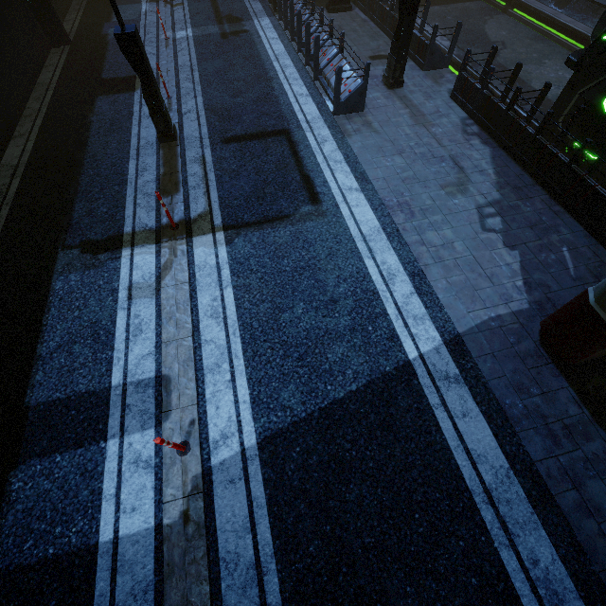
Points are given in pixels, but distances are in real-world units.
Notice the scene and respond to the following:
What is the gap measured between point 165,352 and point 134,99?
9.64 m

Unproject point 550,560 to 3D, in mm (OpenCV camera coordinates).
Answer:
(3144, 3264, 3848)

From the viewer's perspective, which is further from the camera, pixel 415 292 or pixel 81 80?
pixel 81 80

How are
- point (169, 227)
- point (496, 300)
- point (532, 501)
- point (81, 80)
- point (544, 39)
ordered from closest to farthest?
point (532, 501)
point (496, 300)
point (169, 227)
point (81, 80)
point (544, 39)

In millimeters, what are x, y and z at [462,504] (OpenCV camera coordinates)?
(2195, 2768, 4168)

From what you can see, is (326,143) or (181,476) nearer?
(181,476)

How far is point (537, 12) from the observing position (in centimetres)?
1538

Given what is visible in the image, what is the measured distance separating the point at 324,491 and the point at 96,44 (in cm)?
1822

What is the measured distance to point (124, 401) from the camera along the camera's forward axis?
4.97m

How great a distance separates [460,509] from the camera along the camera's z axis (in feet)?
13.6

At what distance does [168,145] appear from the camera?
8734 millimetres

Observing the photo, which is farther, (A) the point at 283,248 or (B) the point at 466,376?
(A) the point at 283,248

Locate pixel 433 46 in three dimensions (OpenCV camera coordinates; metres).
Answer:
(4.44, -8.74, 10.34)

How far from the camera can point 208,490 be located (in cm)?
433

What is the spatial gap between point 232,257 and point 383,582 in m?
5.83

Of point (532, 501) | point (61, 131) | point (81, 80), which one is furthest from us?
point (81, 80)

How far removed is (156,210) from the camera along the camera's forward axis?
739 centimetres

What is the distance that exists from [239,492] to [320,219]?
5589mm

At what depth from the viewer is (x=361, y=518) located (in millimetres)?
4105

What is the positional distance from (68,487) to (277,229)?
18.9ft

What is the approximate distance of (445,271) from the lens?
6.25 m

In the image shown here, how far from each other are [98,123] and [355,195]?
27.7 ft

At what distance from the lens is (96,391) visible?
507cm
